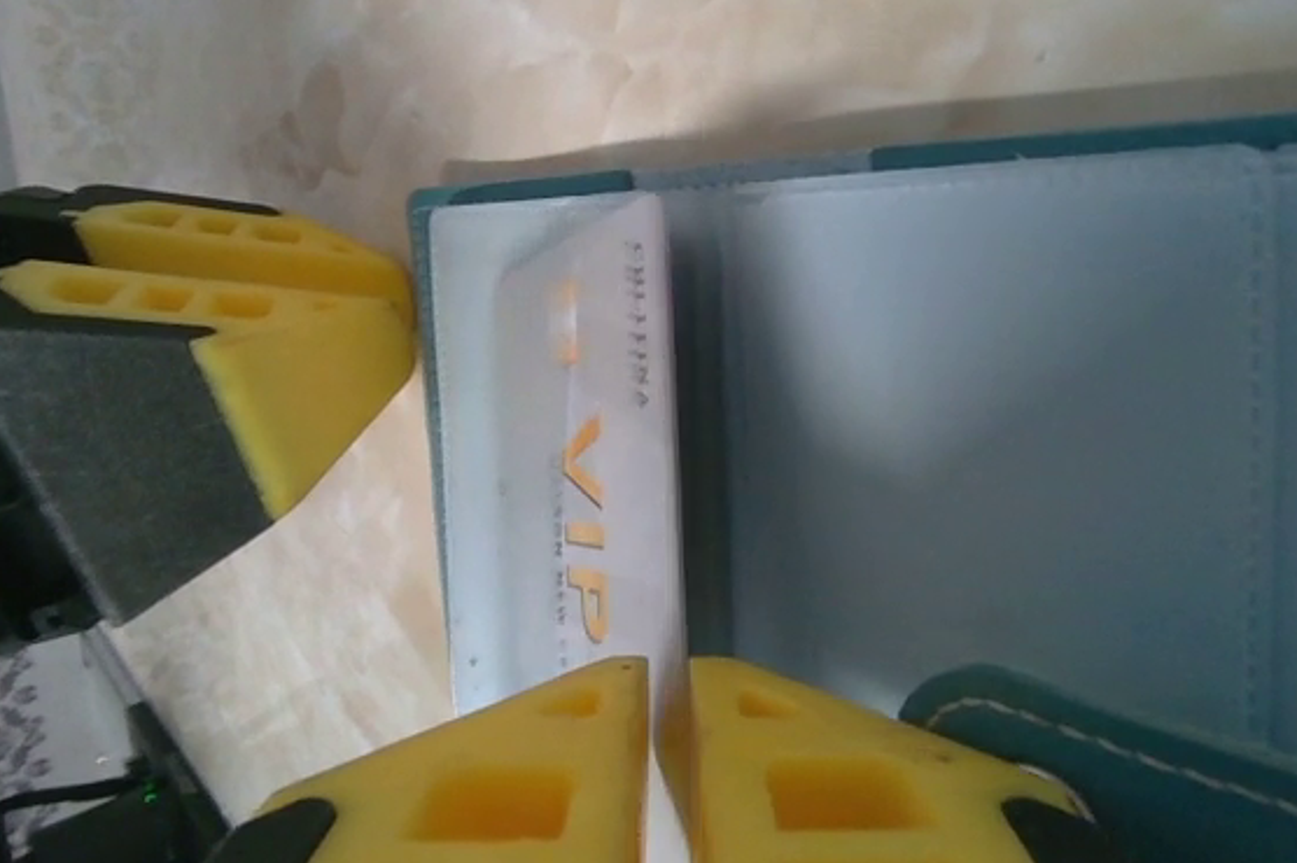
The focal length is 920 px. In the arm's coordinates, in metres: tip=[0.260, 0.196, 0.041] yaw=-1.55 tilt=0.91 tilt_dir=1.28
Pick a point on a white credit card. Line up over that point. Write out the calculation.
White credit card: pixel (584, 488)
Spot straight below the gripper: (819, 631)
Gap right in the picture: about -0.028 m
Gap up in the picture: about 0.014 m
Picture right, in the arm's axes = (cos(yaw), sin(yaw)) = (cos(-1.55), sin(-1.55)) = (0.021, -1.000)
Picture up, in the arm's axes = (-sin(yaw), cos(yaw)) = (1.000, 0.021)
Move = gap right * picture right + gap up * picture up = -0.028 * (0.021, -1.000) + 0.014 * (1.000, 0.021) = (0.013, 0.028) m
Goal = tip + move = (0.260, 0.196) + (0.013, 0.028) = (0.273, 0.224) m
Distance to move = sqrt(0.013^2 + 0.028^2) = 0.031 m
Lined up to begin with (within 0.02 m)? 0.031 >= 0.02, so no
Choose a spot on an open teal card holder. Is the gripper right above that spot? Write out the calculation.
Open teal card holder: pixel (1015, 441)
Spot straight below the gripper: (819, 631)
Gap right in the picture: about 0.023 m
Gap up in the picture: about 0.029 m
Picture right, in the arm's axes = (cos(yaw), sin(yaw)) = (cos(-1.55), sin(-1.55)) = (0.021, -1.000)
Picture up, in the arm's axes = (-sin(yaw), cos(yaw)) = (1.000, 0.021)
Move = gap right * picture right + gap up * picture up = 0.023 * (0.021, -1.000) + 0.029 * (1.000, 0.021) = (0.029, -0.022) m
Goal = tip + move = (0.260, 0.196) + (0.029, -0.022) = (0.289, 0.174) m
Distance to move = sqrt(0.029^2 + (-0.022)^2) = 0.036 m
Lined up (within 0.02 m)? 0.036 >= 0.02, so no
